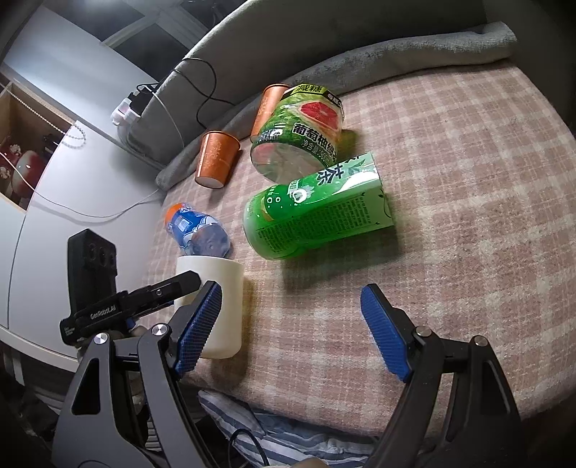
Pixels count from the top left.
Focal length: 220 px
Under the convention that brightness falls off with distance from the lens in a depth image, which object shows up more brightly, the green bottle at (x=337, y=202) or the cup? The green bottle.
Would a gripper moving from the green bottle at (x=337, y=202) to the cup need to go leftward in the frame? Yes.
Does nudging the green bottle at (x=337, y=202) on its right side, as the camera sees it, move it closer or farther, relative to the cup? Closer.
